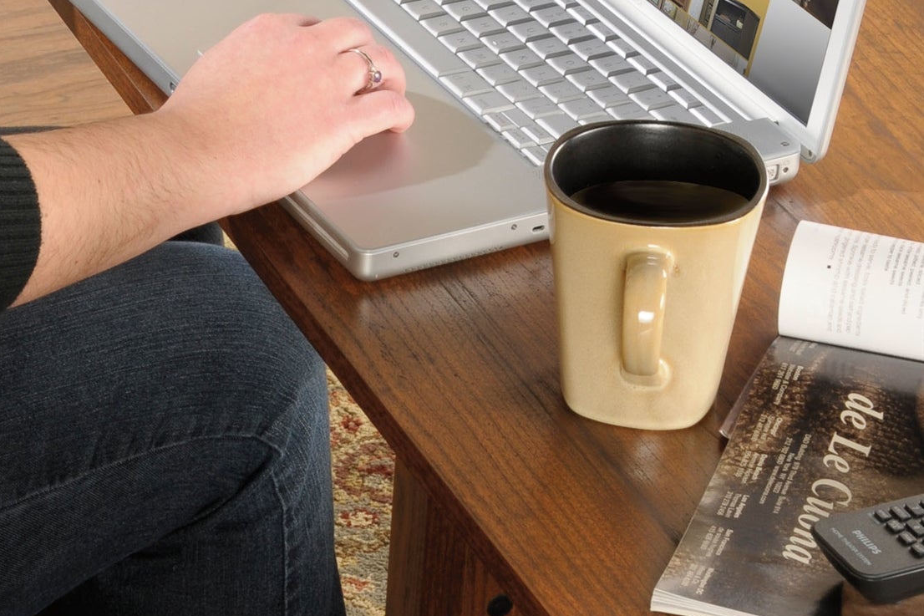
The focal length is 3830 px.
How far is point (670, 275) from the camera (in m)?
1.62
